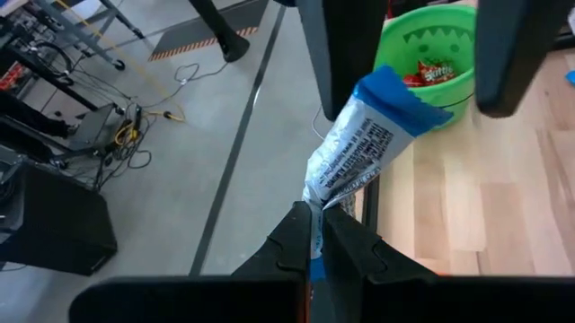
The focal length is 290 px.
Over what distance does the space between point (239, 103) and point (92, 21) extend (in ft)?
8.67

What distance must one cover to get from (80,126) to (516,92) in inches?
133.88

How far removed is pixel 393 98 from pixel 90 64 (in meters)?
4.70

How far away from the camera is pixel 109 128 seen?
8.685 feet

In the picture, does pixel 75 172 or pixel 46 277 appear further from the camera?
pixel 75 172

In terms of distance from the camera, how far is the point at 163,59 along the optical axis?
9.840ft

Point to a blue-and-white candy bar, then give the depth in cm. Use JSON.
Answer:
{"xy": [365, 143], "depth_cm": 8.9}

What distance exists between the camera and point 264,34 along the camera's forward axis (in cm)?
244.2

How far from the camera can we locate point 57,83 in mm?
2513

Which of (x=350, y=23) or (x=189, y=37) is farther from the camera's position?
(x=189, y=37)

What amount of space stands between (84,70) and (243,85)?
2.66m

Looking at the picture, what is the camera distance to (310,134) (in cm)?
169.6

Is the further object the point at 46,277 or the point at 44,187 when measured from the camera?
the point at 46,277

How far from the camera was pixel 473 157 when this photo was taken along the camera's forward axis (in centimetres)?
42.9

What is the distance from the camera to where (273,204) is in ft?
5.13

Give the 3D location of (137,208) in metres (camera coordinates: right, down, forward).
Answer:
(-1.079, 0.313, 2.040)

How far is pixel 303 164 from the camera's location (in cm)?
161.1

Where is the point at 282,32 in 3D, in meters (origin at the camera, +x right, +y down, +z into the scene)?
(-0.061, -1.065, 2.346)
